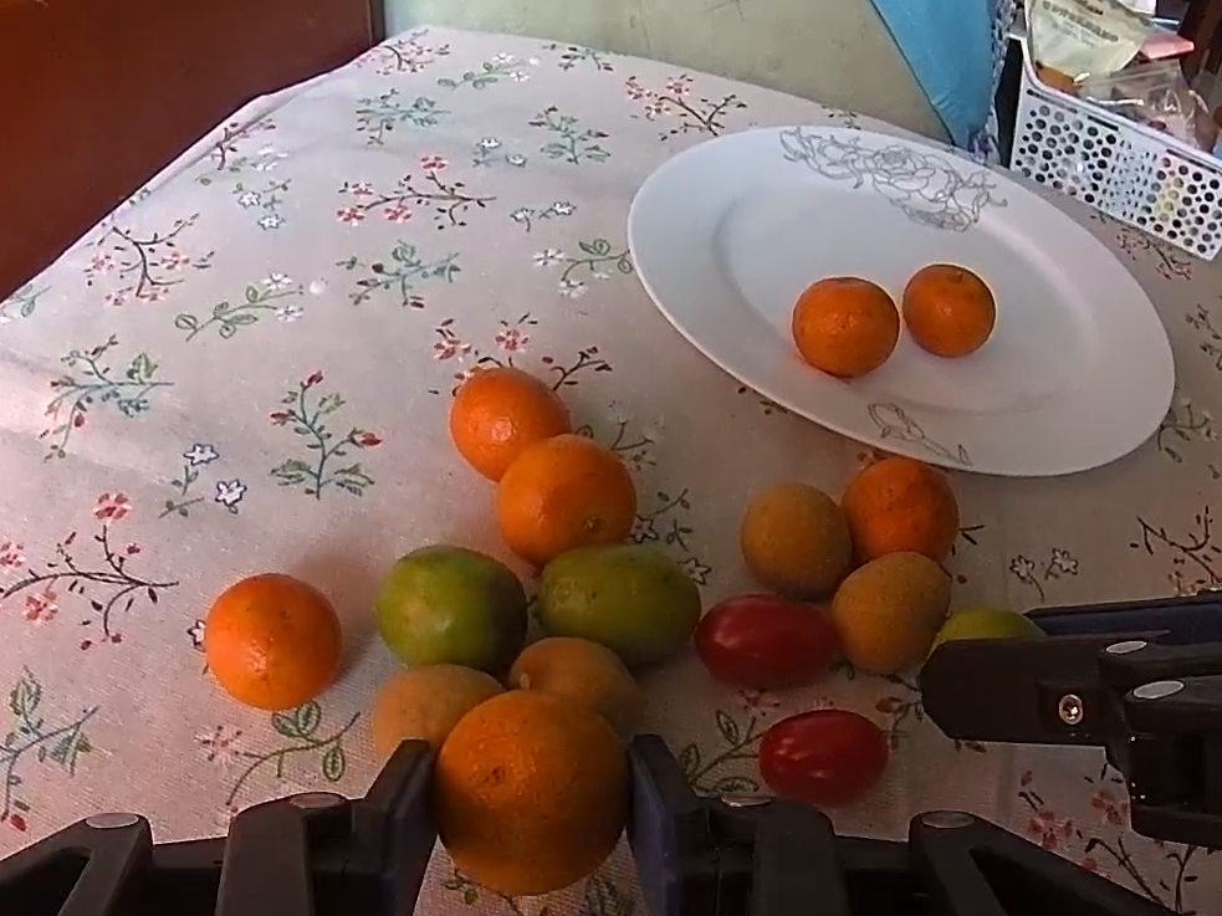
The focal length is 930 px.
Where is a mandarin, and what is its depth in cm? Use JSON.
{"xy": [532, 788], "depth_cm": 13.0}
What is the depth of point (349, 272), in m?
0.313
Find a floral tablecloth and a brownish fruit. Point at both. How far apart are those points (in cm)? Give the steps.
Floral tablecloth: at (141, 375), depth ≈ 27.5 cm
Brownish fruit: at (423, 707), depth ≈ 17.2 cm
Offset across the image ≈ 13.4 cm
Depth offset = 27.5 - 17.2 = 10.3 cm
Straight-line distance = sqrt(offset across the image^2 + depth offset^2) = sqrt(13.4^2 + 10.3^2) = 16.9 cm
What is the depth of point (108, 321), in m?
0.295
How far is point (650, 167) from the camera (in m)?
0.361
